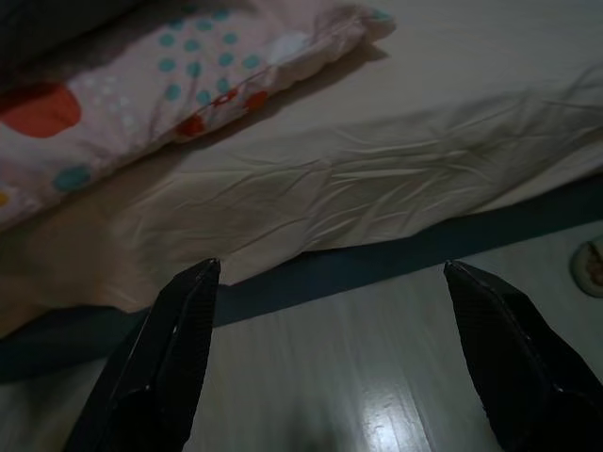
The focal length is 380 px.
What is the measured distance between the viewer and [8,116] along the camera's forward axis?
12.27 inches

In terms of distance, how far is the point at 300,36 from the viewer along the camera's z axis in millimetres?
396

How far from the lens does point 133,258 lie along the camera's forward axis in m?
0.456

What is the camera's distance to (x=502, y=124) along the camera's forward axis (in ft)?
1.467

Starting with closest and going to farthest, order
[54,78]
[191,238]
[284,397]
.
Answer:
[54,78], [191,238], [284,397]

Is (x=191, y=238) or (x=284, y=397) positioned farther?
(x=284, y=397)

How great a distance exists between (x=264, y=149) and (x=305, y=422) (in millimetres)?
447

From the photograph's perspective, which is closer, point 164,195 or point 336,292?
point 164,195

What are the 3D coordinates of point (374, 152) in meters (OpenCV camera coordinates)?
(0.082, -0.079, 0.423)

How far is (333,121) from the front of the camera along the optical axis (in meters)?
0.406

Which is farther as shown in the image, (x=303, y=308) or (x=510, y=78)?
(x=303, y=308)

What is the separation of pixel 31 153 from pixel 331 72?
1.043 feet

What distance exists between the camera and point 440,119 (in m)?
0.426

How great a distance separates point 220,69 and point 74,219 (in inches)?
8.23

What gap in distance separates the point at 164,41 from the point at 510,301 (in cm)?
36.9

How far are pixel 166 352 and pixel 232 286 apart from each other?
0.530 metres

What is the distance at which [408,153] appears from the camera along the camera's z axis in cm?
43.9

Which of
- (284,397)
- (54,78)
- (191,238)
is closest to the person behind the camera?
(54,78)

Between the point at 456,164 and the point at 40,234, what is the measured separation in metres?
0.468

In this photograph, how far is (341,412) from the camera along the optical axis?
1.996ft

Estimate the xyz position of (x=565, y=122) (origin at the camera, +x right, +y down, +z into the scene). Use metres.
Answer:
(0.327, -0.124, 0.466)

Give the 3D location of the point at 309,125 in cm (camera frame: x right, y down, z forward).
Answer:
(0.9, -10.3, 40.3)
